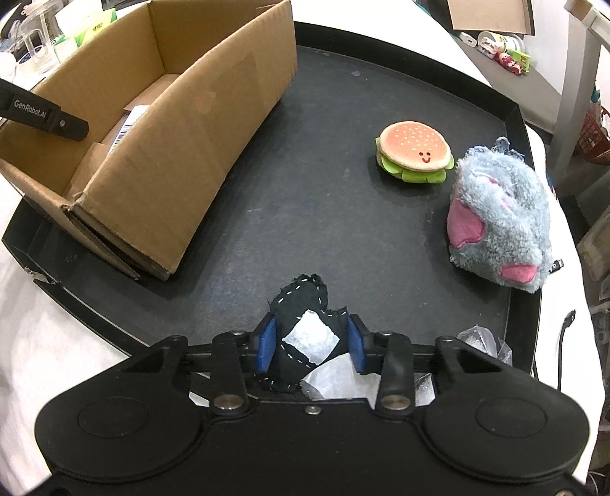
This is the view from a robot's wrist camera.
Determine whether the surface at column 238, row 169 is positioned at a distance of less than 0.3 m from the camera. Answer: yep
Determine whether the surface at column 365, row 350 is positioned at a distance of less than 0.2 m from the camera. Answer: yep
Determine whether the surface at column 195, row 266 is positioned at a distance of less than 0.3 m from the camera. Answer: yep
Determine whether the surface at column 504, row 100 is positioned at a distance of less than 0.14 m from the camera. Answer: nope
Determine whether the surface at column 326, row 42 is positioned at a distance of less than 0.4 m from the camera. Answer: yep
